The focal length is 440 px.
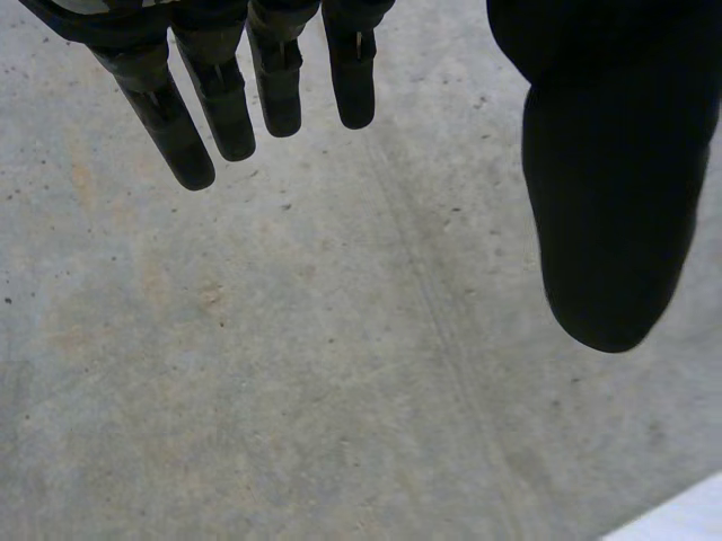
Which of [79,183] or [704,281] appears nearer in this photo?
[79,183]

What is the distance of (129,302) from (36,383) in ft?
0.381

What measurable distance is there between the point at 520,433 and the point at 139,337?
1.465 feet

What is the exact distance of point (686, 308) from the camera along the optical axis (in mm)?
609

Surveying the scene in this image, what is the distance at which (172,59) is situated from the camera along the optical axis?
56.4 centimetres

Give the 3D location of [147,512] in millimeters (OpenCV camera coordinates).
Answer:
(-213, 236, 434)

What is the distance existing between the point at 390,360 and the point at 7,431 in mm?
394

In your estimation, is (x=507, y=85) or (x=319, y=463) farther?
(x=507, y=85)

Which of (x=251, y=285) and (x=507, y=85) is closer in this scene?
(x=251, y=285)

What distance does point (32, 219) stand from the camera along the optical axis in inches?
19.05

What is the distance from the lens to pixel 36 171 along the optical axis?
1.633 ft

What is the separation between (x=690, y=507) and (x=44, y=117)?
872mm

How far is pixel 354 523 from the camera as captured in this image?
1.525 ft

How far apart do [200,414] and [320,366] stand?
0.136m

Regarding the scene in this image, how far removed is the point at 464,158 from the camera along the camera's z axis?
60.7 cm

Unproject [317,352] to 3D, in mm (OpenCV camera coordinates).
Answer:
(-51, 89, 503)

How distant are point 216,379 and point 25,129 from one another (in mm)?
367

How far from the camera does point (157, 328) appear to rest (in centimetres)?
47.9

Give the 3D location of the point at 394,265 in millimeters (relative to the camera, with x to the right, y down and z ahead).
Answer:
(40, -11, 547)

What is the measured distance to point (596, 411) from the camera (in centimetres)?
54.6

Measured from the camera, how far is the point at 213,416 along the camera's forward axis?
0.467 metres
